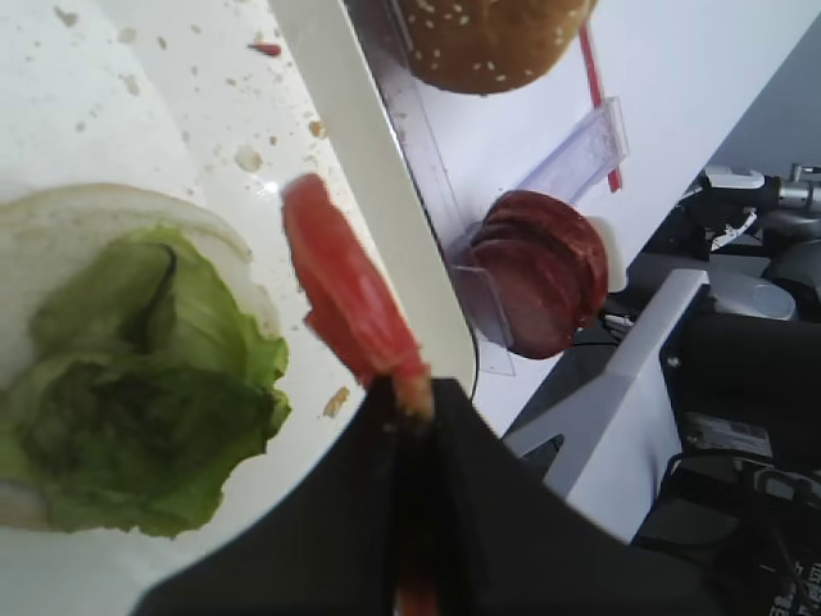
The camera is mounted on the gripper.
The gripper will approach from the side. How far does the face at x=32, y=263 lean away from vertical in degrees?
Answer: 78°.
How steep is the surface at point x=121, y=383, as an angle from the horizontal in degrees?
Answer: 18°.
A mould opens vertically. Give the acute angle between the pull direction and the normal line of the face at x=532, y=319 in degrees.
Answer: 88°.
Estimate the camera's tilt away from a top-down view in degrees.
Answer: 47°.
